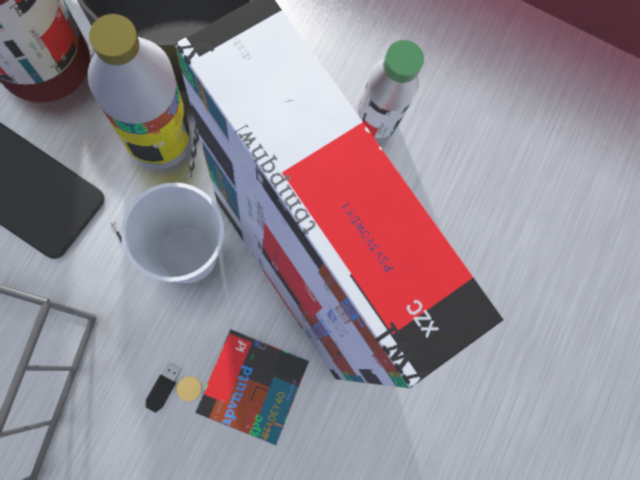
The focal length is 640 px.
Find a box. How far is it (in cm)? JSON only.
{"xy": [252, 387], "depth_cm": 49.3}
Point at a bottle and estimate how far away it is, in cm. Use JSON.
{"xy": [391, 89], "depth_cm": 51.9}
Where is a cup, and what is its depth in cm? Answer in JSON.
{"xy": [173, 233], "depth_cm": 58.5}
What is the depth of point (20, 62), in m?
0.527
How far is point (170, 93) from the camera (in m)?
0.484
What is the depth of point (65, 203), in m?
0.578
